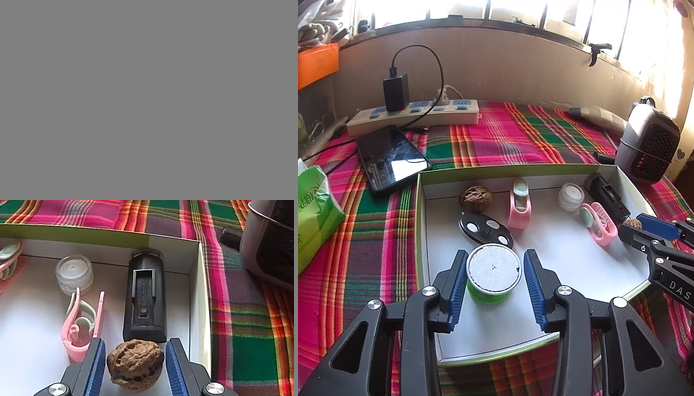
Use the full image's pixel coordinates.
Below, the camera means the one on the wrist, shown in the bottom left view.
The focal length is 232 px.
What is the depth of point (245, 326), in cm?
15.7
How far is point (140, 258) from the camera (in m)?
0.163
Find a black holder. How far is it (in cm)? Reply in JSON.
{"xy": [145, 298], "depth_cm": 14.4}
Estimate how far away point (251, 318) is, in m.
0.161
